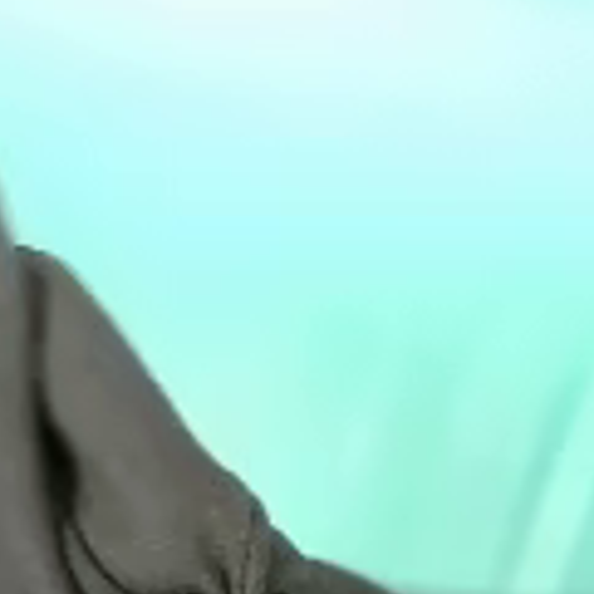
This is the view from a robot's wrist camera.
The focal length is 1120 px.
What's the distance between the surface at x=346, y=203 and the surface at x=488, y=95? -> Around 79 mm
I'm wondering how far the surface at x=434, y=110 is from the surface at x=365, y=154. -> Around 36 mm
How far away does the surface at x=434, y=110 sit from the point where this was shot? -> Around 537 mm
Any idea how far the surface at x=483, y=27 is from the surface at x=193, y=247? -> Around 166 mm
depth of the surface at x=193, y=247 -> Around 532 mm
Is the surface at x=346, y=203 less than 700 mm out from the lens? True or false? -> True
